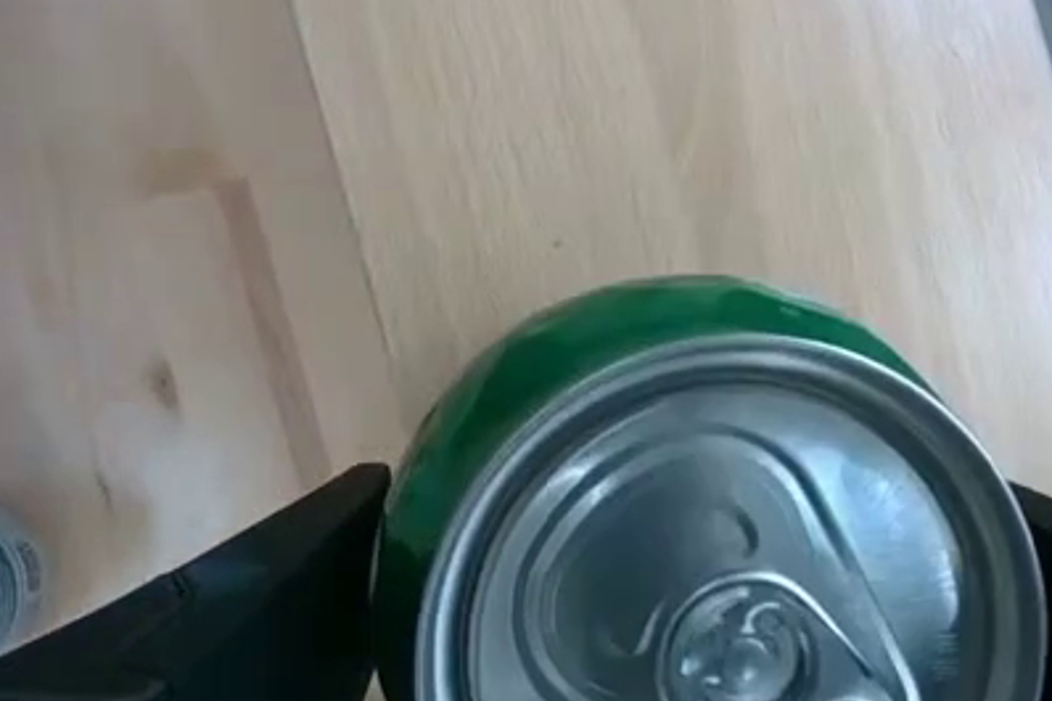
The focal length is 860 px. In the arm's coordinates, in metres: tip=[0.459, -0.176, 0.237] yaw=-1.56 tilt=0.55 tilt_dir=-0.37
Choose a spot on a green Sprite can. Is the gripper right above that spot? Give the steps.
Green Sprite can: at (717, 593)
Going straight down, the gripper lands at: (688, 506)
Offset right in the image ≈ -0.009 m (measured parallel to the ground, though from here the point appears right of the landing spot)
Offset up in the image ≈ -0.007 m
Image right, in the arm's axes = (cos(yaw), sin(yaw)) = (cos(-1.56), sin(-1.56)) = (0.011, -1.000)
Image up, in the arm's axes = (-sin(yaw), cos(yaw)) = (1.000, 0.011)
Move = offset right × image right + offset up × image up = -0.009 × (0.011, -1.000) + (-0.007) × (1.000, 0.011) = (-0.007, 0.009) m
Goal = tip + move = (0.459, -0.176) + (-0.007, 0.009) = (0.452, -0.167) m
Length of the move = √((-0.007)² + 0.009²) = 0.011 m
Lined up (within 0.02 m)? 0.011 < 0.02, so yes
